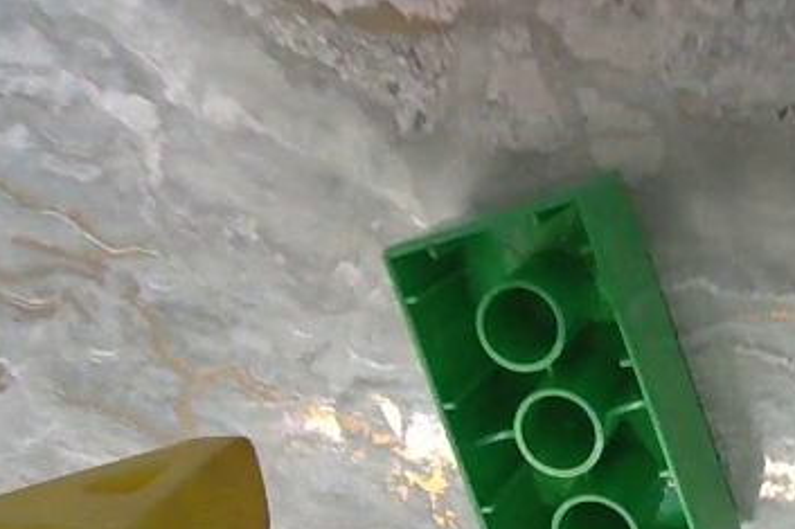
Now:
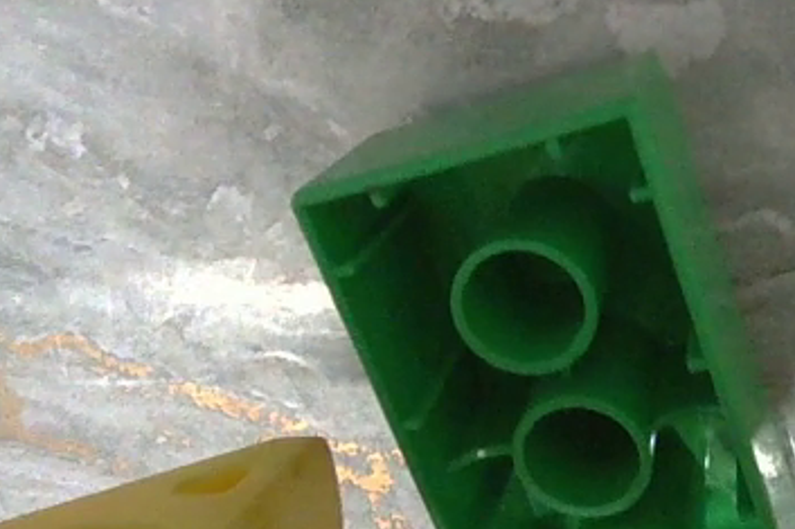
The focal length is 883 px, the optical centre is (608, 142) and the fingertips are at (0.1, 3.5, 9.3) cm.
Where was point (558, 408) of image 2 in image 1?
[543, 396]
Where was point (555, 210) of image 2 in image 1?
[541, 261]
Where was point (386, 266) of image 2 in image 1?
[440, 300]
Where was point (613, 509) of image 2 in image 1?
[580, 471]
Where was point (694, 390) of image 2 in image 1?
[631, 386]
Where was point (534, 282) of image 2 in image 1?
[527, 308]
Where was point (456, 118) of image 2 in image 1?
[490, 210]
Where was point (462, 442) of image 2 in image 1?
[487, 427]
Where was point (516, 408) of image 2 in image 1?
[518, 399]
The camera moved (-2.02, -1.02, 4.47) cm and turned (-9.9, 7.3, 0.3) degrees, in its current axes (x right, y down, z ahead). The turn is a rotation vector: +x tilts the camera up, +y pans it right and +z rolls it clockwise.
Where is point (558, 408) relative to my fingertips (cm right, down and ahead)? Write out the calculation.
In image 1: (543, 396)
Lens distortion: small
With the camera's turn undone = (543, 396) rotated by (9.9, -7.3, -0.3) degrees = (433, 240)
Disparity in y = 240 - 408 = -168 px
Pixels from centre = 240 - 142 = 98 px
Depth = (focal length * move down - pixels from centre * move ahead) / disparity = (883 * (-1.02) - 98 * 4.47) / (-168) = (-900.66 - 438.06) / (-168) = -1338.72 / (-168) = 8.0 cm
Right of the camera = (x - centre x) * depth / focal length = (558 - 608) * 8.0 / 883 = -0.5 cm
Down from the camera = (y - centre y) * depth / focal length = (408 - 142) * 8.0 / 883 = 2.4 cm
From the fingertips = (right, down, depth) - fingertips = (-0.5, 2.4, 8.0) - (0.1, 3.5, 9.3) = (-0.6, -1.1, -1.3) cm
Between the fingers? maybe
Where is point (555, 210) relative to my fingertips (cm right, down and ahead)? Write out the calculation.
In image 1: (541, 261)
Lens distortion: small
With the camera's turn undone = (541, 261) rotated by (9.9, -7.3, -0.3) degrees = (427, 109)
Disparity in x = 427 - 555 = -128 px
Pixels from centre = 427 - 608 = -181 px
Depth = (focal length * move right - pixels from centre * move ahead) / disparity = (883 * (-2.02) - (-181) * 4.47) / (-128) = (-1783.66 - (-809.07)) / (-128) = -974.59 / (-128) = 7.6 cm
Right of the camera = (x - centre x) * depth / focal length = (555 - 608) * 7.6 / 883 = -0.5 cm
Down from the camera = (y - centre y) * depth / focal length = (210 - 142) * 7.6 / 883 = 0.6 cm
From the fingertips = (right, down, depth) - fingertips = (-0.5, 0.6, 7.6) - (0.1, 3.5, 9.3) = (-0.6, -2.9, -1.7) cm
Between the fingers? no
